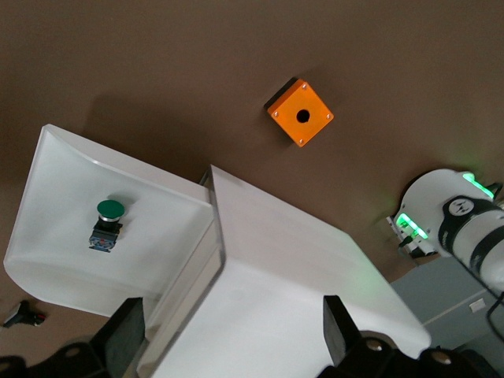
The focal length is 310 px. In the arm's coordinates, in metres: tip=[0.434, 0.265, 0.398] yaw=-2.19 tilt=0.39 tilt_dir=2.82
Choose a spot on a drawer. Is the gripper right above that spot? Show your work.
Drawer: pixel (55, 198)
Where the gripper would land: (215, 114)
Offset right in the picture ≈ -0.255 m
Offset up in the picture ≈ -0.097 m
Picture right, in the arm's axes = (cos(yaw), sin(yaw)) = (cos(-2.19), sin(-2.19)) = (-0.580, -0.814)
Picture up, in the arm's axes = (-sin(yaw), cos(yaw)) = (0.814, -0.580)
Move = offset right * picture right + offset up * picture up = -0.255 * (-0.580, -0.814) + (-0.097) * (0.814, -0.580) = (0.069, 0.264) m
Target = tip + move = (0.434, 0.265) + (0.069, 0.264) = (0.503, 0.529) m
Length of the move = sqrt(0.069^2 + 0.264^2) = 0.273 m
Lined up (within 0.02 m)? 0.273 >= 0.02, so no
